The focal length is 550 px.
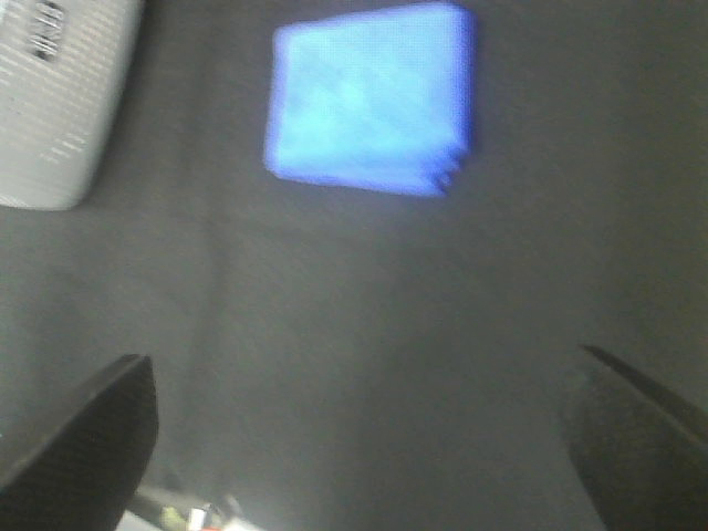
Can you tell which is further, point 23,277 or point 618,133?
point 23,277

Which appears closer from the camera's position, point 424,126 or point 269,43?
point 424,126

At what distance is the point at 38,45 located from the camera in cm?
53.4

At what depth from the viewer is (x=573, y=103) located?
0.409 meters

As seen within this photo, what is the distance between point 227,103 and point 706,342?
0.442 m

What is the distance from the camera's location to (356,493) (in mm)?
411

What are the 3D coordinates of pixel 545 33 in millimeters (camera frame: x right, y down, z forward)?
(147, -164, 430)

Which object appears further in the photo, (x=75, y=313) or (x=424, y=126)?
(x=75, y=313)

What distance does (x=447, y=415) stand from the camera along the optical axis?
0.397 metres

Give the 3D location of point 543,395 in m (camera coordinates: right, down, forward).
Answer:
(0.128, 0.101, 0.376)

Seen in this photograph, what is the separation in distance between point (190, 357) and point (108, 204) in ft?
0.633

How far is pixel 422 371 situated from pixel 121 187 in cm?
36.1

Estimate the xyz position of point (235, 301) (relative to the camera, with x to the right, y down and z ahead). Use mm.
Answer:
(-105, 48, 487)

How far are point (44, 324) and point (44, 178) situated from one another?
0.483ft

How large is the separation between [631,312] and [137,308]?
41.7cm

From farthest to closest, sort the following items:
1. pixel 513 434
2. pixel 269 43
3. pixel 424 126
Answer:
pixel 269 43 → pixel 424 126 → pixel 513 434

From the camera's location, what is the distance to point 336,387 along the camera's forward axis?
1.423ft

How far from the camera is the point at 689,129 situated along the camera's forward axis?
1.231ft

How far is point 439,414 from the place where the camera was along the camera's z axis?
1.311 ft

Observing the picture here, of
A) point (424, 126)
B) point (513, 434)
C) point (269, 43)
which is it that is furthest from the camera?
point (269, 43)

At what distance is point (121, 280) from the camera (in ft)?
1.771

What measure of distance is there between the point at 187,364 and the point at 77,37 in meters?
0.344

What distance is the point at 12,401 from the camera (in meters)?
0.556
